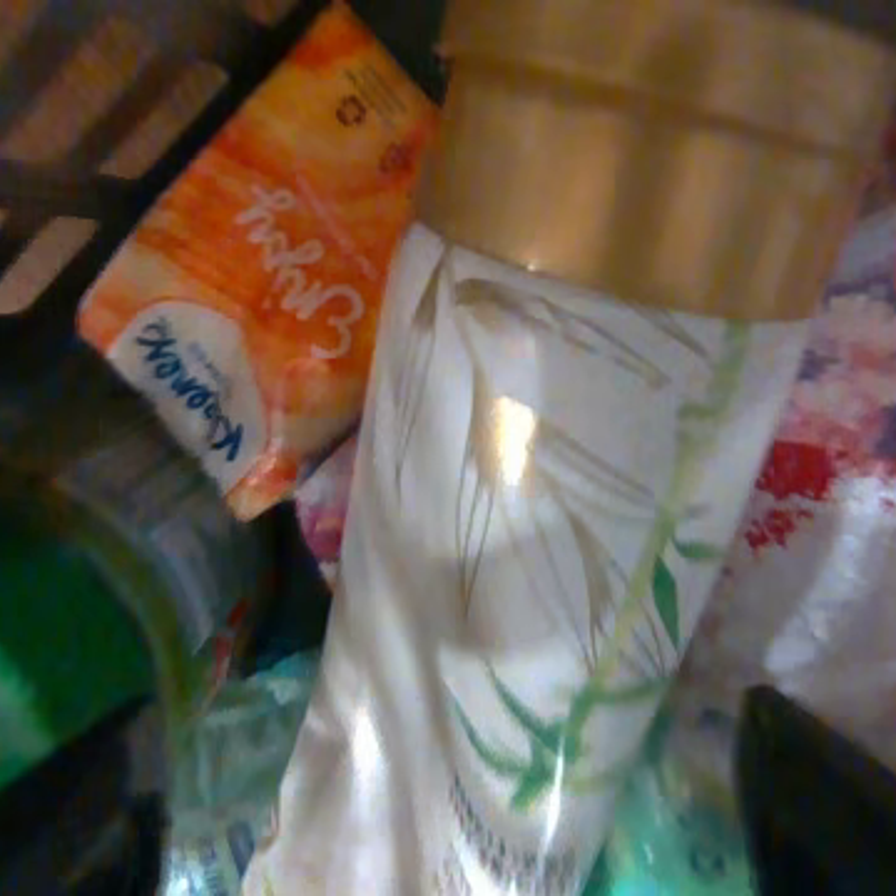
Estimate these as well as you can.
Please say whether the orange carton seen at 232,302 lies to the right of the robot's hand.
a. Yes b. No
b.
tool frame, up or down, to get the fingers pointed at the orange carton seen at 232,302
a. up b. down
a.
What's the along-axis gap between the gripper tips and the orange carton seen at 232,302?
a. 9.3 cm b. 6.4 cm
b.
